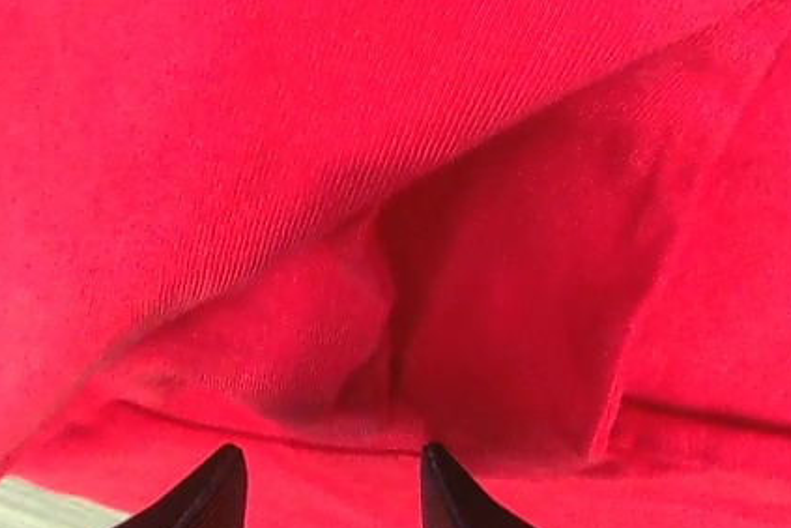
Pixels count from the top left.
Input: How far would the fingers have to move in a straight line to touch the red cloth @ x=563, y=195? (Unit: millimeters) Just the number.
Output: 70
